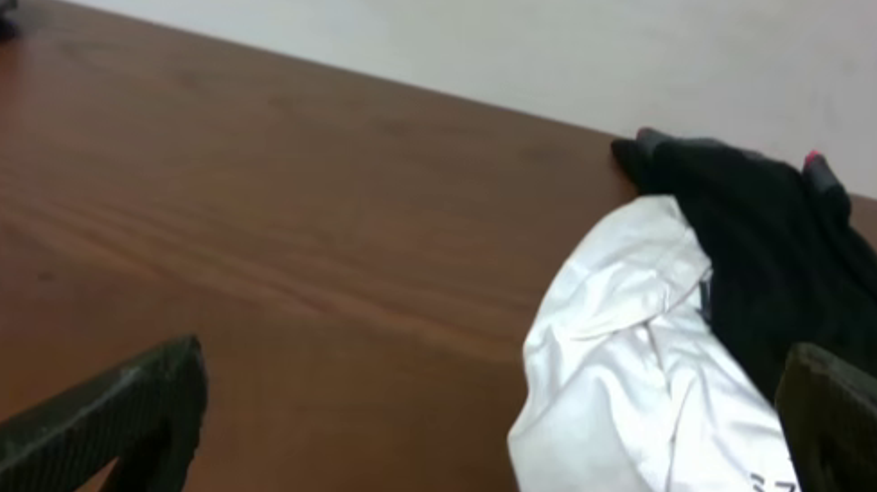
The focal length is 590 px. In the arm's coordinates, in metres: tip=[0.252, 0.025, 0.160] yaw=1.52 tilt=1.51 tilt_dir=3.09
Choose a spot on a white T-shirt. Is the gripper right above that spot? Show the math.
White T-shirt: at (644, 365)
Spot straight below the gripper: below the image
Offset right in the image: about 0.101 m
Offset up in the image: about 0.155 m
Image right, in the arm's axes = (cos(yaw), sin(yaw)) = (cos(1.52), sin(1.52)) = (0.051, 0.999)
Image up, in the arm's axes = (-sin(yaw), cos(yaw)) = (-0.999, 0.051)
Move = offset right * image right + offset up * image up = 0.101 * (0.051, 0.999) + 0.155 * (-0.999, 0.051) = (-0.150, 0.109) m
New position = tip + move = (0.252, 0.025) + (-0.150, 0.109) = (0.102, 0.134) m
Length of the move = sqrt((-0.150)^2 + 0.109^2) = 0.185 m
Lined up (within 0.02 m)? 0.185 >= 0.02, so no
